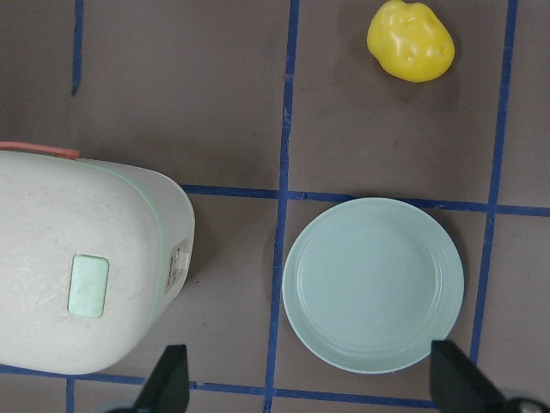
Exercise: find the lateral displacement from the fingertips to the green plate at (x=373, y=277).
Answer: Best guess: 9.8 centimetres to the right.
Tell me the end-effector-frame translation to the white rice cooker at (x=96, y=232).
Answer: It's 14.1 centimetres to the left, 2.8 centimetres up and 12.7 centimetres forward.
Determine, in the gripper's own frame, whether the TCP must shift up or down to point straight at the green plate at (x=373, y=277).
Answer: In the gripper's frame, pointing straight at the green plate at (x=373, y=277) requires the gripper to move down.
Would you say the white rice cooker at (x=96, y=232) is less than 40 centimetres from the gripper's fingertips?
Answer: yes
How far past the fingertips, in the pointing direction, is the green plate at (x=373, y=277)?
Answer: Still 29.5 centimetres.
